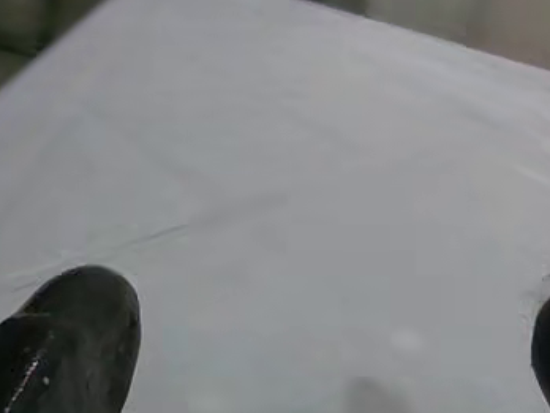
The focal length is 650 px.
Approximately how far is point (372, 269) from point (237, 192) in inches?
2.57

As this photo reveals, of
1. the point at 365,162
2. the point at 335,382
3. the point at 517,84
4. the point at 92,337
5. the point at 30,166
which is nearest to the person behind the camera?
the point at 92,337

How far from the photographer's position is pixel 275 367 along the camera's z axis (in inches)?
6.62

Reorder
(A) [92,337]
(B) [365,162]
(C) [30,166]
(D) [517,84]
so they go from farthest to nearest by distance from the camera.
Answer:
(D) [517,84]
(B) [365,162]
(C) [30,166]
(A) [92,337]

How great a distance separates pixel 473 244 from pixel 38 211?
0.588 ft

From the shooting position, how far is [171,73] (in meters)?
0.394

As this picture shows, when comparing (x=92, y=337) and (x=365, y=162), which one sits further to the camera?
(x=365, y=162)

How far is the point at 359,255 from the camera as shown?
0.792 ft

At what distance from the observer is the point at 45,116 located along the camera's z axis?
0.922ft

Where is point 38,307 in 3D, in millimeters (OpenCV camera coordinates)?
(-30, 13, 83)

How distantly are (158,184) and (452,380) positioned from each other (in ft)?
0.432

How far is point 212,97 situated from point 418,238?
6.27 inches

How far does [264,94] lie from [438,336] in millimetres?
241

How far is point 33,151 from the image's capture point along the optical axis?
0.247 meters

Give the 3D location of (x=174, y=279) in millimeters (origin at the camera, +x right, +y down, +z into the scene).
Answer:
(-30, 22, 194)

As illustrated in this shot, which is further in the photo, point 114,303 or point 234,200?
point 234,200

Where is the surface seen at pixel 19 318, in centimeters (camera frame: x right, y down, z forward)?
(-3.1, 1.4, 7.7)

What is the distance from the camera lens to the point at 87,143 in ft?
0.875

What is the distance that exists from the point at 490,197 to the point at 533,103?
34.9 centimetres

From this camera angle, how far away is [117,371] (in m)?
0.090

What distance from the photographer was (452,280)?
24.2 cm

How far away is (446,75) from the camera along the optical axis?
2.188 feet

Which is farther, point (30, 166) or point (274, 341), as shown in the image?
point (30, 166)
